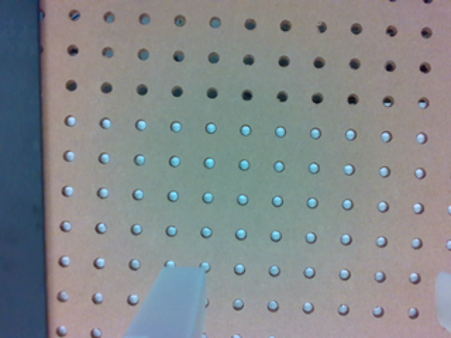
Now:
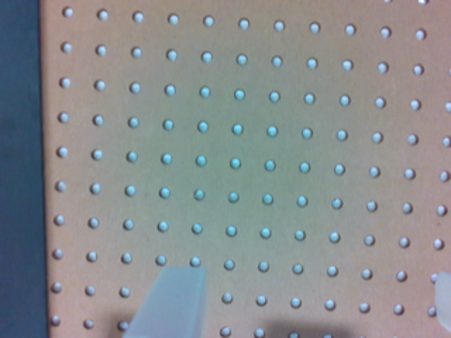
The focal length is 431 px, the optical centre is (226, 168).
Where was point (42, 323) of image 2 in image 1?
out of view
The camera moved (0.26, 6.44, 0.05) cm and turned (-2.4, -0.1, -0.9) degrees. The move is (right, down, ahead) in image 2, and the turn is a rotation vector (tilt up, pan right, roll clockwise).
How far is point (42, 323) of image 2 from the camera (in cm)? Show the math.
Match in image 1: out of view, so can't triangulate
Depth ≈ 31.8 cm
